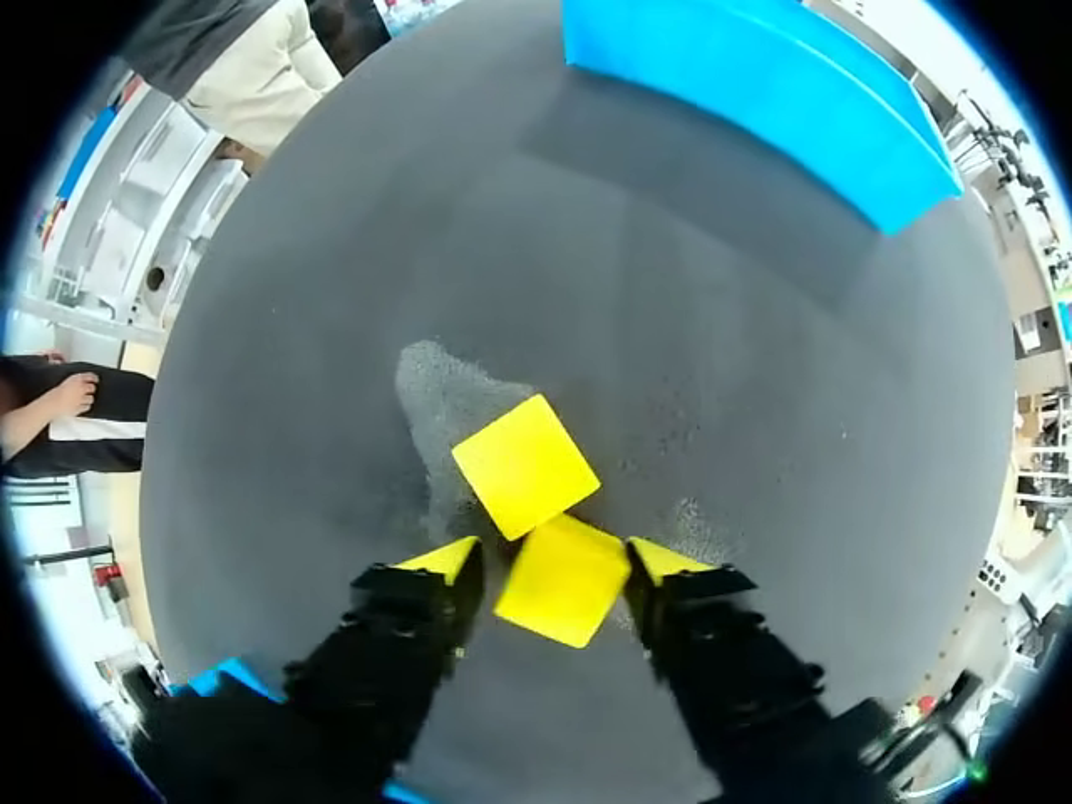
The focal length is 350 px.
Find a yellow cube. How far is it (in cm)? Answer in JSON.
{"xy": [523, 464], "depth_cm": 9.3}
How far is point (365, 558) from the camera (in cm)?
12.2
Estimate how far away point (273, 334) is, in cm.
13.1
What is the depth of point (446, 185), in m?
0.133
